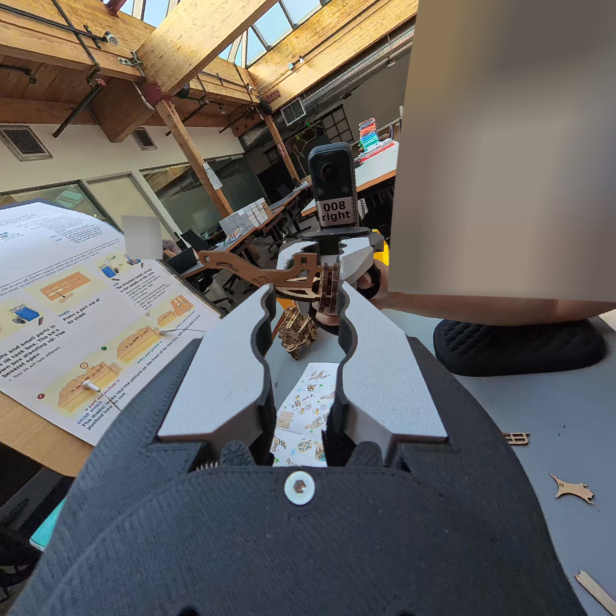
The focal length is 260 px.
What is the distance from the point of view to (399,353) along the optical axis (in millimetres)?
86

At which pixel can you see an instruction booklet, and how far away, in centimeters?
(306, 410), 42.6 centimeters

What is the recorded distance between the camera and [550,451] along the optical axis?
0.840ft

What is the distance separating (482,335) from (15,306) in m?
0.646

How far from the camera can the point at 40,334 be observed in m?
0.343

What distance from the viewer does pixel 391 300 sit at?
0.313 meters

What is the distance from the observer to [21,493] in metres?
0.829

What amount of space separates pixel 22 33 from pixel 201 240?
2.455 meters

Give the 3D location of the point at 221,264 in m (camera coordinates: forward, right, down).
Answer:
(0.153, -0.051, -0.026)

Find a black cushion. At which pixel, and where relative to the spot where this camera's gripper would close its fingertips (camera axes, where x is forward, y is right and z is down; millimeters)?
[520, 346], offset (187, 280, 66)

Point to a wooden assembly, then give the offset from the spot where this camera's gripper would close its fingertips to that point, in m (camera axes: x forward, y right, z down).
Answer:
(300, 283), offset (0.001, -0.004, 0.000)

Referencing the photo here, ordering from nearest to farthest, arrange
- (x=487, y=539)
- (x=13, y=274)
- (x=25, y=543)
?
(x=487, y=539)
(x=13, y=274)
(x=25, y=543)

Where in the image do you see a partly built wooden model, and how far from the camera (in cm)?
(296, 333), 54.0 cm

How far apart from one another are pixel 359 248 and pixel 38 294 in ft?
1.472

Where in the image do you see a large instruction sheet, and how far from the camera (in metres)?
(83, 316), 0.385 metres

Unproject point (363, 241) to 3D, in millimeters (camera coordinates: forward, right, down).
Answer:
(221, 47, -57)

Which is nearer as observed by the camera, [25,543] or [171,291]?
[171,291]

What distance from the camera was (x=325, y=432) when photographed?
0.368 meters

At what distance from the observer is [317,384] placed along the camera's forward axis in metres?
0.470

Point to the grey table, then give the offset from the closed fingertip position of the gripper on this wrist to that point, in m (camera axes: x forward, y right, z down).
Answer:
(533,416), offset (0.133, 0.250, 0.135)

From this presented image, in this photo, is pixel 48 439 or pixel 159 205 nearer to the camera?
pixel 48 439

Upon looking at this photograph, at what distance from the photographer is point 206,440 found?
6.3 cm

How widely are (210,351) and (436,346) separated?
397mm
